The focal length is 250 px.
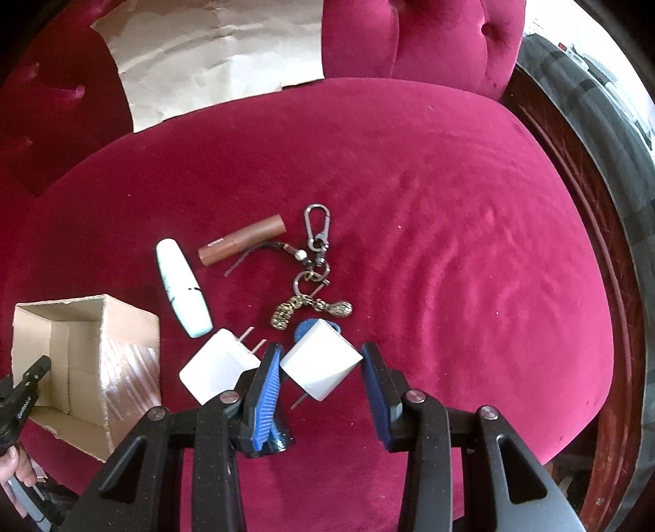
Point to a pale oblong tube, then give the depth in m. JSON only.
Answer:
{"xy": [183, 293], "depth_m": 0.172}

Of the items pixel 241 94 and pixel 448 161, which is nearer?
pixel 448 161

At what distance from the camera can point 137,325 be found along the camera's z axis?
146 mm

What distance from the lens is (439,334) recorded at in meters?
0.186

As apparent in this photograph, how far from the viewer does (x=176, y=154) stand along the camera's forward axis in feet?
0.780

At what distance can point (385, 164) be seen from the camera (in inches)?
8.96

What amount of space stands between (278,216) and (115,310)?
5.63 inches

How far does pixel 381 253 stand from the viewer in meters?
0.202

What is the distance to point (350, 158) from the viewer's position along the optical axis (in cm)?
22.9

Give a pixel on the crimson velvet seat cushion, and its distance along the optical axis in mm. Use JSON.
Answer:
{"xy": [450, 245], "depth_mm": 206}

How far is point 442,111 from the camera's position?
0.264 m

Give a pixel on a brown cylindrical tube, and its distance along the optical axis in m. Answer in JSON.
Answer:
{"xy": [242, 241], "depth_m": 0.190}

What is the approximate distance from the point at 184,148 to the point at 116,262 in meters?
0.157

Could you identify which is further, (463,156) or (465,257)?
(463,156)

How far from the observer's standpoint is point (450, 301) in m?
0.193

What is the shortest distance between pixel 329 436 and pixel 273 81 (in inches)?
16.53

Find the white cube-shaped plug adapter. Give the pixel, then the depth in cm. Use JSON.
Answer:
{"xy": [321, 365], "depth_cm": 10.1}

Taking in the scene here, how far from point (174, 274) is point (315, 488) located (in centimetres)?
20.4

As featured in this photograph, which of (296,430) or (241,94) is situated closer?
(296,430)

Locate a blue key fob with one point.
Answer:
(301, 328)

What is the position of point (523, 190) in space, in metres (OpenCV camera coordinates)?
(0.257, -0.119, 0.231)

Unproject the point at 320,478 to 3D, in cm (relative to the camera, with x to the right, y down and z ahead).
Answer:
(-0.2, 15.1, 15.1)
